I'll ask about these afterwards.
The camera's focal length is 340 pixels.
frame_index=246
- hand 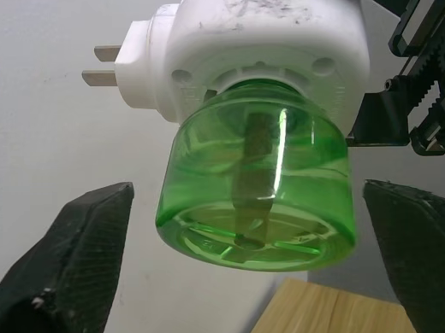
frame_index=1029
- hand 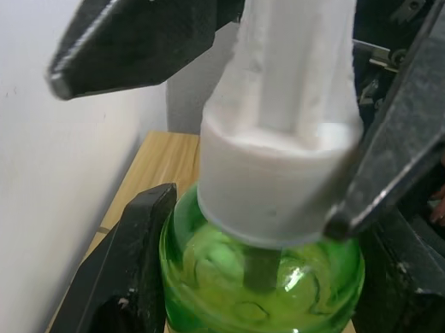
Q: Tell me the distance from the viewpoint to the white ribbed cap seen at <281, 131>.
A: 5.2 cm
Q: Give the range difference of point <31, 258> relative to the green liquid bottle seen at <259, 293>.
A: 23.2 cm
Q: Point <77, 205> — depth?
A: 37.1 cm
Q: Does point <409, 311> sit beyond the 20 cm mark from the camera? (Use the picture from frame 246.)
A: no
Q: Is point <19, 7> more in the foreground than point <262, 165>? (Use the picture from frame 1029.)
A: no
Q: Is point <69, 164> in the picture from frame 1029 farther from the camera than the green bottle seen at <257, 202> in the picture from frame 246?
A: yes
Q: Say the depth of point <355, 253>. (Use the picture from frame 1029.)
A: 6.7 cm
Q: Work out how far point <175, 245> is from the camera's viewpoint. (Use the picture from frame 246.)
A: 7.9 cm
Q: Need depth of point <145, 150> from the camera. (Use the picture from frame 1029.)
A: 51.3 cm
